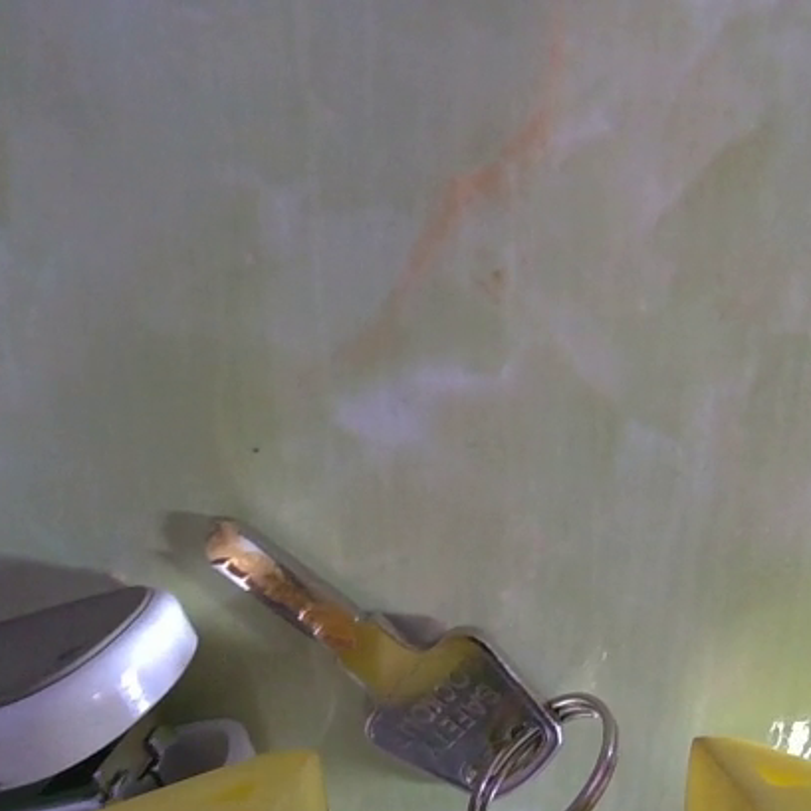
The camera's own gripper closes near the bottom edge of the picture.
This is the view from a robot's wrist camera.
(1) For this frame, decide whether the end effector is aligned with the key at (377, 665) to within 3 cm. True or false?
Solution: True
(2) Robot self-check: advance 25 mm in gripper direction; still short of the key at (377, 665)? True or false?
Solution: False
